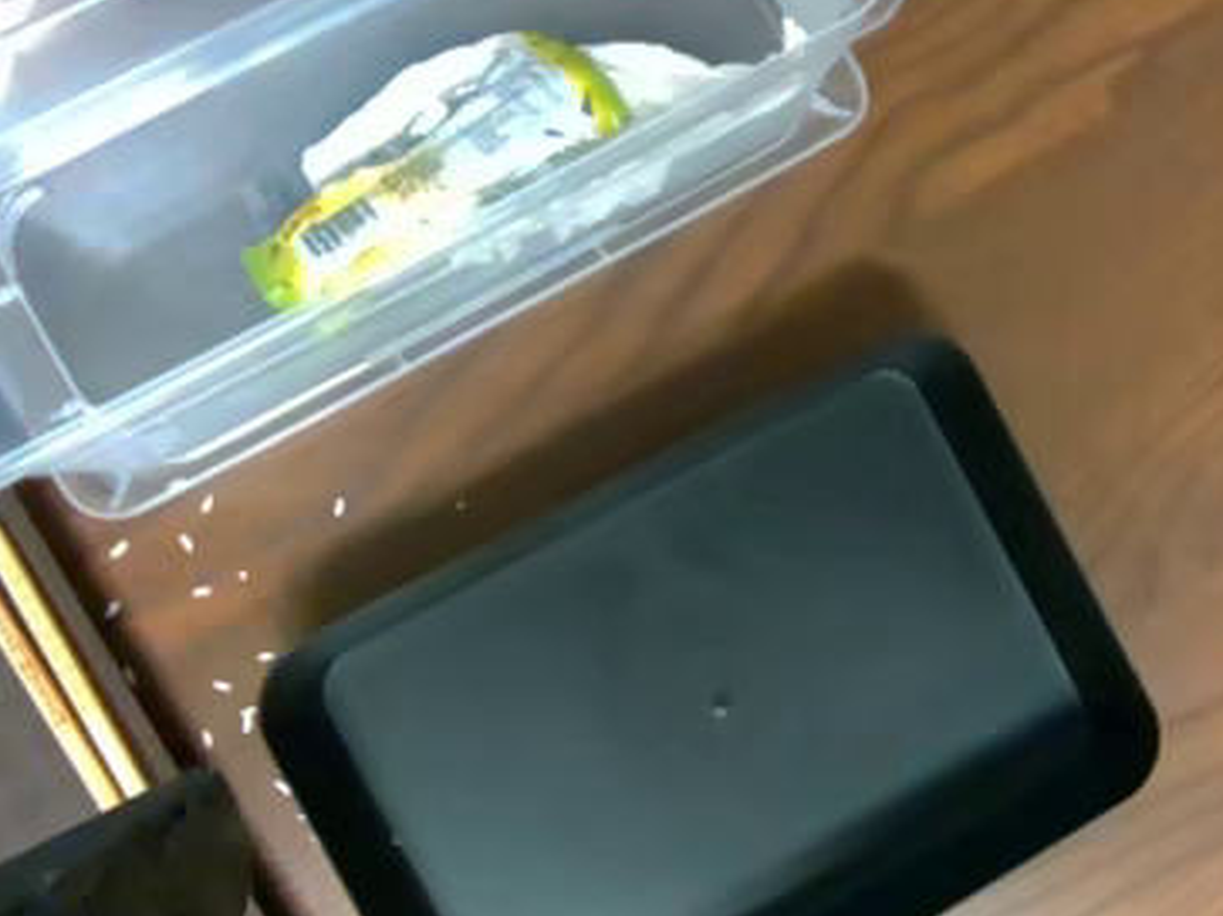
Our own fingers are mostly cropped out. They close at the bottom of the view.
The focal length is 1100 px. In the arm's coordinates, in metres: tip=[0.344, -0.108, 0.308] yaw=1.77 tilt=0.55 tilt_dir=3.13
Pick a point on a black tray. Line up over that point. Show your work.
Black tray: pixel (707, 728)
Spot straight below the gripper: (662, 658)
Offset right in the image: about 0.017 m
Offset up in the image: about -0.025 m
Image right, in the arm's axes = (cos(yaw), sin(yaw)) = (cos(1.77), sin(1.77)) = (-0.198, 0.980)
Image up, in the arm's axes = (-sin(yaw), cos(yaw)) = (-0.980, -0.198)
Move = offset right * image right + offset up * image up = 0.017 * (-0.198, 0.980) + (-0.025) * (-0.980, -0.198) = (0.021, 0.022) m
New position = tip + move = (0.344, -0.108) + (0.021, 0.022) = (0.365, -0.086) m
Length of the move = sqrt(0.021^2 + 0.022^2) = 0.030 m
Lined up already (within 0.02 m)? 0.030 >= 0.02, so no
